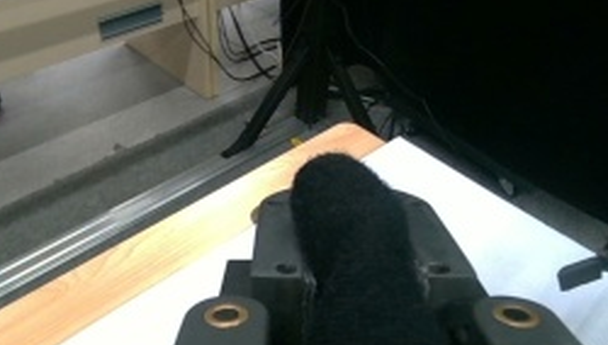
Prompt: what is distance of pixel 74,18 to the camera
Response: 57.1 inches

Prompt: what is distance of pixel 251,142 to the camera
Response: 68.2 inches

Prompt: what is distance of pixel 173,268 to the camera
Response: 24.3 inches

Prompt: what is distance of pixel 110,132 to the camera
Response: 69.5 inches

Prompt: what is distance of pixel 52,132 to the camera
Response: 68.5 inches

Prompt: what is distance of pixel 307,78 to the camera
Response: 69.7 inches

